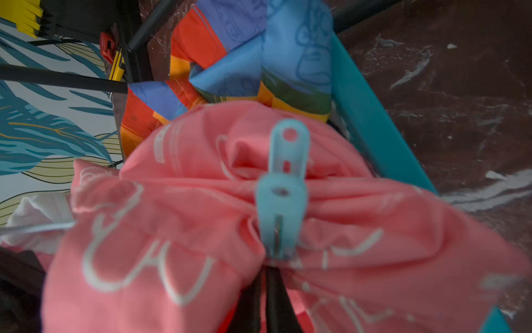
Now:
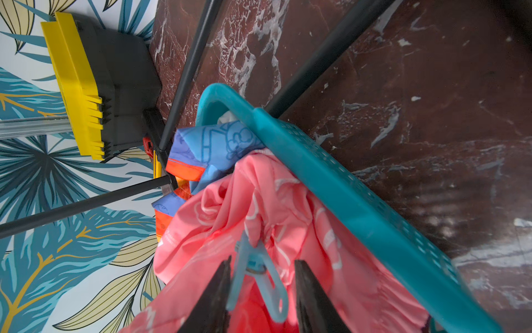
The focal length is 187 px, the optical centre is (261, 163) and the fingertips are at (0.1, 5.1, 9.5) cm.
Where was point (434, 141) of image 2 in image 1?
[451, 93]
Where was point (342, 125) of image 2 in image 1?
[368, 61]
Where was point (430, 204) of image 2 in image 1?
[423, 152]
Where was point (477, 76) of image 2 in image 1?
[513, 35]
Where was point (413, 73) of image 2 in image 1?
[460, 19]
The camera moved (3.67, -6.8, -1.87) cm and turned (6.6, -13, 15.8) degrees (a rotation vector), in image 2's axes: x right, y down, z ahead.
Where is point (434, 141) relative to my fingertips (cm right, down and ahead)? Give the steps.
In image 1: (451, 93)
Lens distortion: small
With the camera's turn undone = (451, 93) rotated by (-6.6, 13, -15.8) degrees = (513, 33)
Disparity in y = 33 − 141 = -108 px
Pixels from centre = 33 − 163 = -130 px
Depth = (focal length × move down − pixels from centre × move ahead) ÷ disparity = (187 × (-6.8) − (-130) × (-1.87)) ÷ (-108) = (-1271.6 − 243.1) ÷ (-108) = -1514.7 ÷ (-108) = 14.0 cm
Right of the camera ≈ 13.0 cm
Down from the camera ≈ -1.5 cm
Offset = (right, down, depth) − fingertips = (13.0, -1.5, 14.0) − (0.1, 5.1, 9.5) = (12.9, -6.6, 4.5) cm
Between the fingers? no
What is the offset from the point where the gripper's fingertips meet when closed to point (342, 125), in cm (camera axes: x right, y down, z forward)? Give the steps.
In image 1: (368, 61)
Lens distortion: small
With the camera's turn undone = (368, 61) rotated by (-6.6, 13, -15.8) degrees = (389, 42)
Disparity in y = 42 − 125 = -83 px
Pixels from centre = 42 − 163 = -121 px
Depth = (focal length × move down − pixels from centre × move ahead) ÷ disparity = (187 × (-6.8) − (-121) × (-1.87)) ÷ (-83) = (-1271.6 − 226.27) ÷ (-83) = -1497.87 ÷ (-83) = 18.0 cm
Right of the camera ≈ 7.8 cm
Down from the camera ≈ -3.5 cm
Offset = (right, down, depth) − fingertips = (7.8, -3.5, 18.0) − (0.1, 5.1, 9.5) = (7.7, -8.6, 8.5) cm
Between the fingers? no
